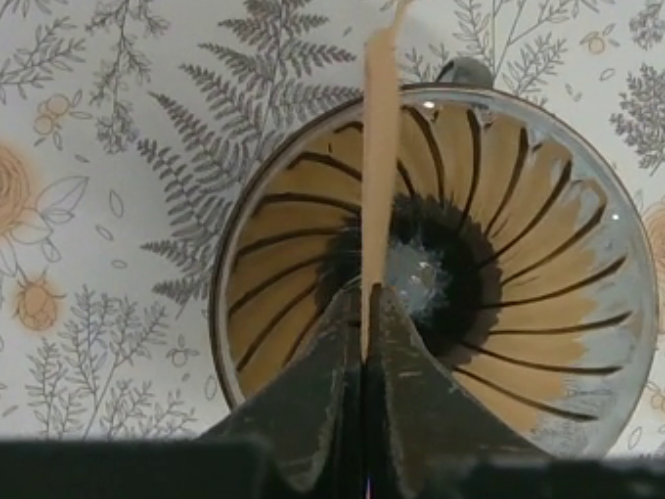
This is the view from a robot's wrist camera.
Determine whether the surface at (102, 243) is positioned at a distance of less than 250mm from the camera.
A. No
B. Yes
A
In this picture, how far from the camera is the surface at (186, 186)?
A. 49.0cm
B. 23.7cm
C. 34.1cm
C
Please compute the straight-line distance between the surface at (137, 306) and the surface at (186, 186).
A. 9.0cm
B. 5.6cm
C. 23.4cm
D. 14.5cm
B
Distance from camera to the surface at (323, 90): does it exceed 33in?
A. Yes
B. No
B
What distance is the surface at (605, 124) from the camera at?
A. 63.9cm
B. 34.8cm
B
